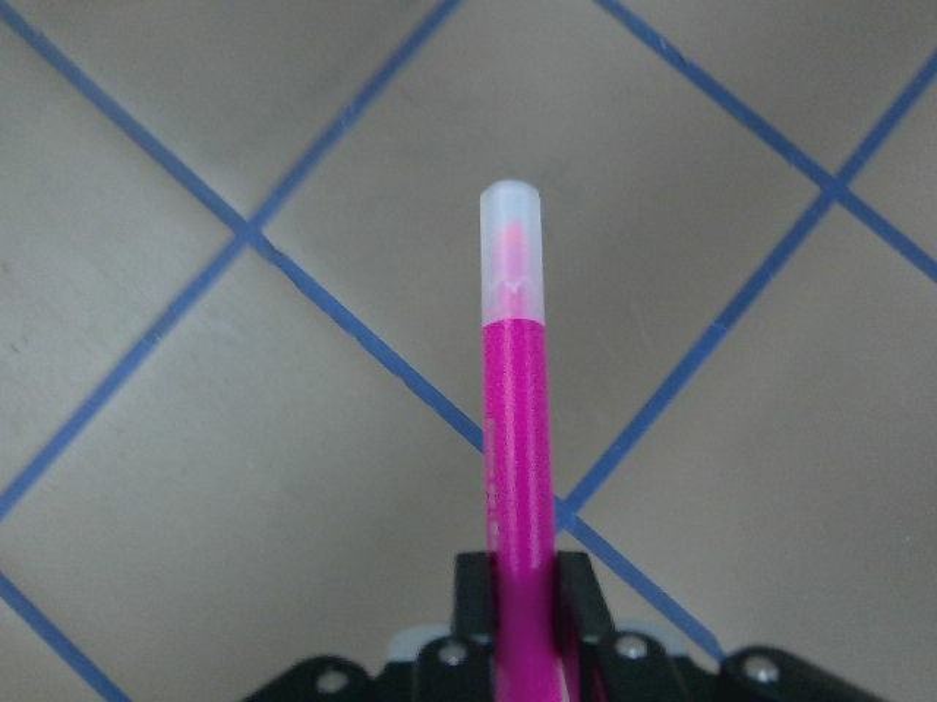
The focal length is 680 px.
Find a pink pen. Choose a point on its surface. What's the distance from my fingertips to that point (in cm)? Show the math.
Where the fingertips would meet: pixel (521, 596), depth: about 16.0 cm
Pink pen: pixel (521, 547), depth: about 15.0 cm
Forward = object depth - fingertip depth = 15.0 - 16.0 = -1.0 cm
Right of the fingertips: about -0.1 cm
Down from the fingertips: about -1.4 cm
Distance = sqrt(forward^2 + right^2 + down^2) = sqrt((-1.0)^2 + (-0.1)^2 + (-1.4)^2) = 1.7 cm
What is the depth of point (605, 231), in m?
0.388
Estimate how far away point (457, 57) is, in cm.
40.0
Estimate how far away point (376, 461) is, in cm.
38.0
